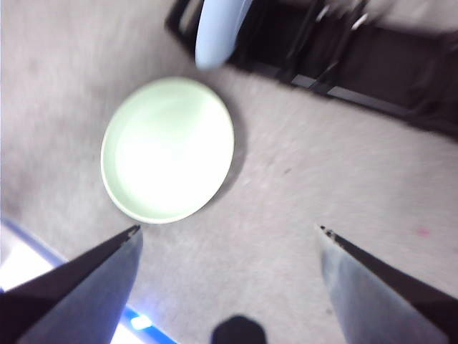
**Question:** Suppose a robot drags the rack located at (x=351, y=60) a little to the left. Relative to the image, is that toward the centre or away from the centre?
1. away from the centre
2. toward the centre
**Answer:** 2

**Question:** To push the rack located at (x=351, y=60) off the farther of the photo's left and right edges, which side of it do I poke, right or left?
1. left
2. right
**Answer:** 2

